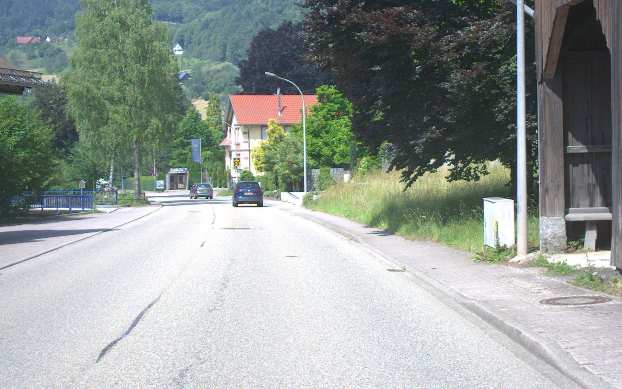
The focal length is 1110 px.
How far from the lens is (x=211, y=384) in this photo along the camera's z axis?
813 centimetres

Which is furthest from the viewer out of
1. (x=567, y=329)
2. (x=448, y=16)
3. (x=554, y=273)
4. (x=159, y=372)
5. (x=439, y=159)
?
(x=439, y=159)

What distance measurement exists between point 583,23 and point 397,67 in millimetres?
6310

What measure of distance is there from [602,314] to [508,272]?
5224mm

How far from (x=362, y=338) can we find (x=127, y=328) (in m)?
2.34

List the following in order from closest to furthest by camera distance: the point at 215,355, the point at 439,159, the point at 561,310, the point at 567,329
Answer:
the point at 215,355 → the point at 567,329 → the point at 561,310 → the point at 439,159

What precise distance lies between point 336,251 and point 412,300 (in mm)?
9169

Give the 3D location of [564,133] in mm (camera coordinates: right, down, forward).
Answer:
(3954, -886, 17190)

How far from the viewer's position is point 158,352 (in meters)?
9.58

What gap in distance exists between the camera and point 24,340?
1045 cm

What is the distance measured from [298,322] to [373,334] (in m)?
1.05

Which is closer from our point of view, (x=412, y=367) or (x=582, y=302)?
(x=412, y=367)

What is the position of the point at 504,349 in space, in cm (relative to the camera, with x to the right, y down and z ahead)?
(176, 142, 999)

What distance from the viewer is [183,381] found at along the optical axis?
8.33 m

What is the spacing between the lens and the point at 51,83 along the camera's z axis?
33.7 meters

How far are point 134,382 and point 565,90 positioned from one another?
10.8 meters

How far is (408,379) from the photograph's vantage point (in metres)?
8.39

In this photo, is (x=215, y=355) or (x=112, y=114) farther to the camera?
(x=112, y=114)

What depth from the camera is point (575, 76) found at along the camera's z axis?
17.5 meters

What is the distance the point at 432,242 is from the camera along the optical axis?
24.0m

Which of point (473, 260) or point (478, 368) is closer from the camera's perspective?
point (478, 368)

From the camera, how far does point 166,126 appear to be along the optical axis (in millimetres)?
76585

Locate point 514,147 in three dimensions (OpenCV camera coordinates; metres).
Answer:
(4.37, -0.90, 23.63)
